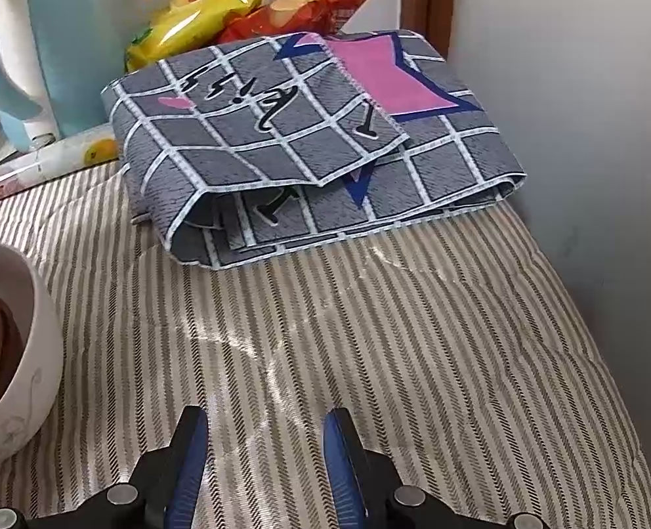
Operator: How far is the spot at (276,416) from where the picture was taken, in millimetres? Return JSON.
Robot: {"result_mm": 175}
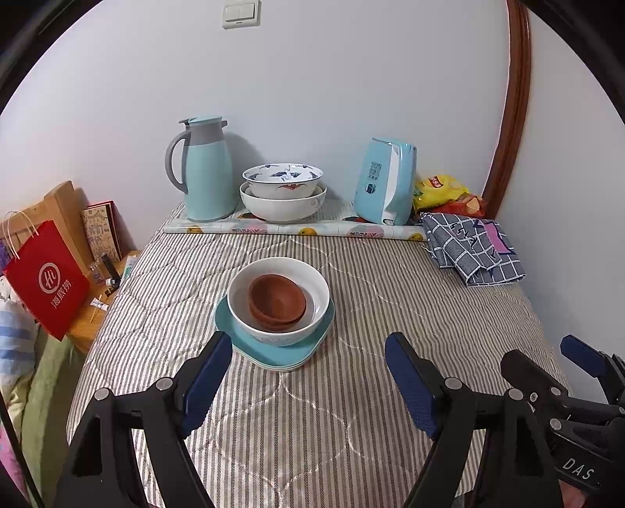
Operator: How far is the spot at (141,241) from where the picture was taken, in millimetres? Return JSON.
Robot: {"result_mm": 690}
